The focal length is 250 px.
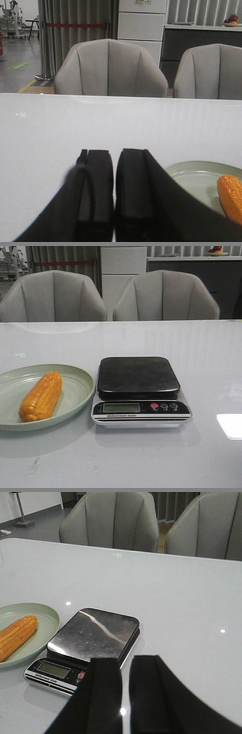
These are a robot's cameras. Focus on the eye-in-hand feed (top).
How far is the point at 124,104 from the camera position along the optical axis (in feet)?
2.664

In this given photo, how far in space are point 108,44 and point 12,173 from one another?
866 mm

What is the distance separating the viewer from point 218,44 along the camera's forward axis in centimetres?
123.2

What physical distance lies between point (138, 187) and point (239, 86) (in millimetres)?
1245

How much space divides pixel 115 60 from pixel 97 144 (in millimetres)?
689

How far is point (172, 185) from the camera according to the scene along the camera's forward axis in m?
0.084

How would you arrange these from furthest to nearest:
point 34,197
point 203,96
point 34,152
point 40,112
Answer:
point 203,96 > point 40,112 > point 34,152 > point 34,197

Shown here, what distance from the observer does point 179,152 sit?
21.08 inches

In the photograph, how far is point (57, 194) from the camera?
8.1cm

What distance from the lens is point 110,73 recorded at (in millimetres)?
1168

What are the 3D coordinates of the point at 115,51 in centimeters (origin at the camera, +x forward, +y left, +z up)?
(115.5, 2.5, 32.8)

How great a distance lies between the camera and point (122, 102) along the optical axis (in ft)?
2.729

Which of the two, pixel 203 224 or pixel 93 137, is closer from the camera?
pixel 203 224

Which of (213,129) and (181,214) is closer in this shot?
(181,214)

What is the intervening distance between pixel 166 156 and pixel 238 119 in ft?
1.104

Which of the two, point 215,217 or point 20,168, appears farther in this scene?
point 20,168

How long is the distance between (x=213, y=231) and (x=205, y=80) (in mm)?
1212

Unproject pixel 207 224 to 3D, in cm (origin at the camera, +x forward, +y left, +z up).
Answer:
(6.5, -2.2, -2.6)

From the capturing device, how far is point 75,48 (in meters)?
1.122

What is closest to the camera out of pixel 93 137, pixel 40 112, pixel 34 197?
pixel 34 197

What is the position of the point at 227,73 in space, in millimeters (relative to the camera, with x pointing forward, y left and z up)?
(1197, -511, 227)

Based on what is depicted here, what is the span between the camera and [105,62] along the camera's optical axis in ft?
3.798

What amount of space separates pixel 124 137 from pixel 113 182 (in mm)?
499
